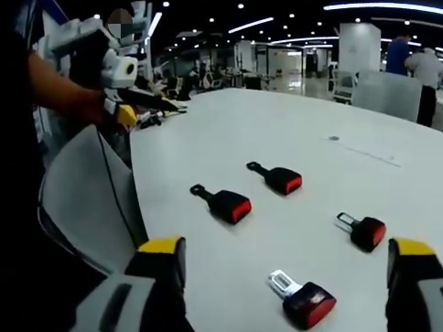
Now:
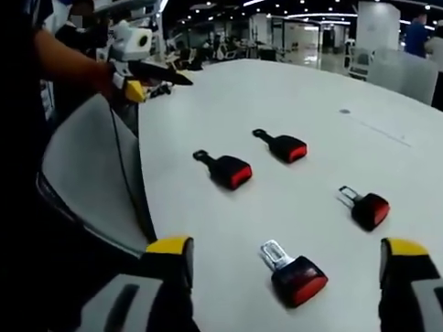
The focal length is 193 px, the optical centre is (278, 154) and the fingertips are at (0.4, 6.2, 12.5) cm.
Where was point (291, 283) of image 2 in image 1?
[302, 308]
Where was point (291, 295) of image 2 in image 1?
[303, 319]
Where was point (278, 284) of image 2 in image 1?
[289, 311]
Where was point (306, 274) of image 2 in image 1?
[315, 298]
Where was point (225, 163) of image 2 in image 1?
[224, 197]
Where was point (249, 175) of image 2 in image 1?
[248, 209]
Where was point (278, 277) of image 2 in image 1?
[289, 304]
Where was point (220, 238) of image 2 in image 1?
[225, 271]
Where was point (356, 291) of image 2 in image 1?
[363, 308]
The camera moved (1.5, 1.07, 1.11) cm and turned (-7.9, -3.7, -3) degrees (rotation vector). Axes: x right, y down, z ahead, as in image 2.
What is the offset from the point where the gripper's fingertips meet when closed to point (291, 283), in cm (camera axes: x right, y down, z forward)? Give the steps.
Same point in image 1: (302, 308)
Lens distortion: too large to triangulate
Depth ≈ 16.4 cm
Right of the camera ≈ 1.3 cm
Down from the camera ≈ 13.0 cm
From the fingertips = (right, down, depth) - fingertips = (1.3, 13.0, 16.4) - (0.4, 6.2, 12.5) = (0.9, 6.8, 3.9) cm
Between the fingers? no
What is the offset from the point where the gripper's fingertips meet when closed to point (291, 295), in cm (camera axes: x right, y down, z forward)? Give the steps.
Same point in image 1: (303, 319)
Lens distortion: too large to triangulate
Depth ≈ 15.6 cm
Right of the camera ≈ 1.3 cm
Down from the camera ≈ 14.2 cm
From the fingertips = (right, down, depth) - fingertips = (1.3, 14.2, 15.6) - (0.4, 6.2, 12.5) = (0.9, 8.0, 3.1) cm
Between the fingers? no
